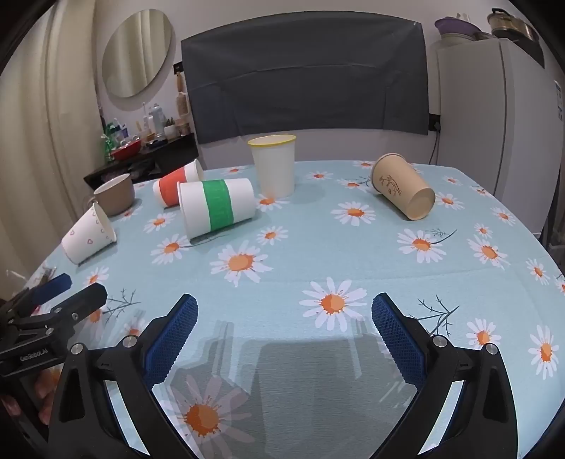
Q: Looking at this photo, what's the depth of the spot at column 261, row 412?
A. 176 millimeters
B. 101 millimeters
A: B
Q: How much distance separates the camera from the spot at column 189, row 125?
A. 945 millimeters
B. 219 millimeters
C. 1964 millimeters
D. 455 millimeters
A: A
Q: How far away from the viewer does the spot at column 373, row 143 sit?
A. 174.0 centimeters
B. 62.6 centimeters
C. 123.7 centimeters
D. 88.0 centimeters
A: D
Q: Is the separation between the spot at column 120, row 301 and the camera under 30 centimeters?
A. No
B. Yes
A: B
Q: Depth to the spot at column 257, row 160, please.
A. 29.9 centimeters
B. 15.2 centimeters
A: A
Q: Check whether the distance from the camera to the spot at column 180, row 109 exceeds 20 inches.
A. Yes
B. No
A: A
